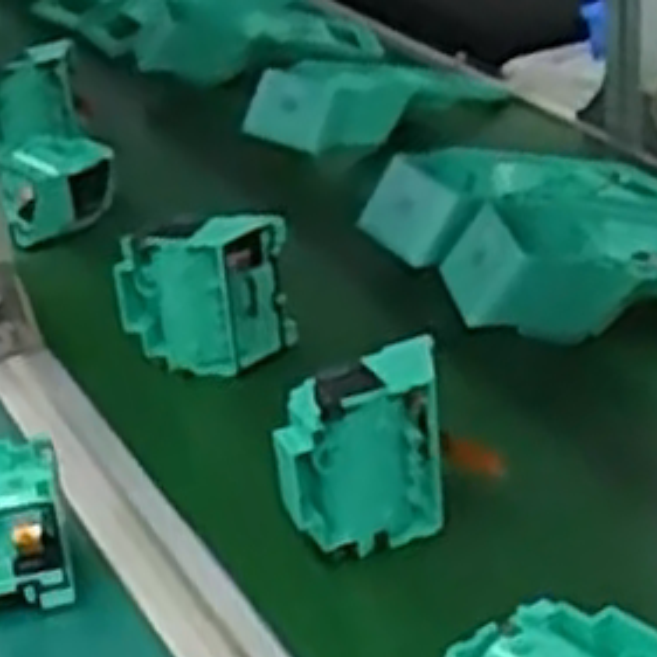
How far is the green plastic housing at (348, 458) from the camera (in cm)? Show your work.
Edge pixels: (367, 354), (365, 556)
Actual span ≈ 8.4 cm
Span in the image = √((367 − 365)² + (556 − 354)²) = 202 px
Focal length ≈ 1590 px
Depth = focal length × actual span ÷ span in the image = 1590 × 8.4 ÷ 202 = 66.1 cm
